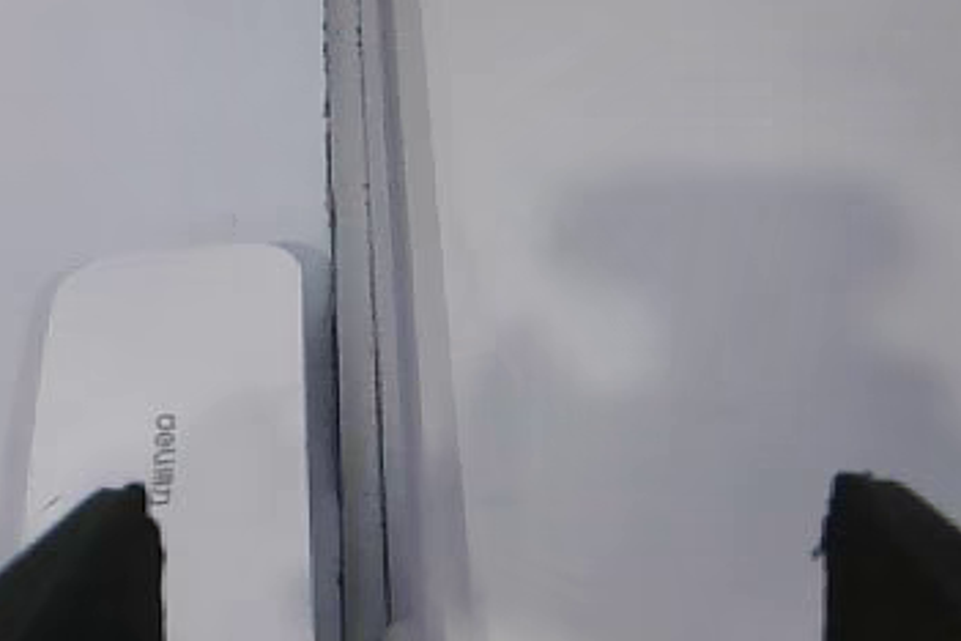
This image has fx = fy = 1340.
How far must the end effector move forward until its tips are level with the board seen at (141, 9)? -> 34.1 cm
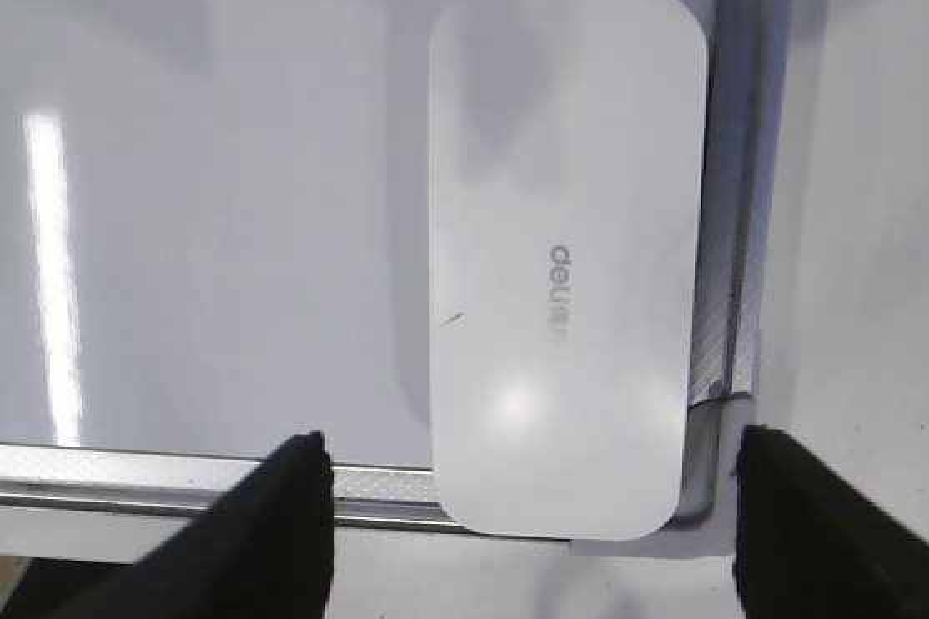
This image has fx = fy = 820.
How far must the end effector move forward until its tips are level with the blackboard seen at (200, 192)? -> 12.1 cm
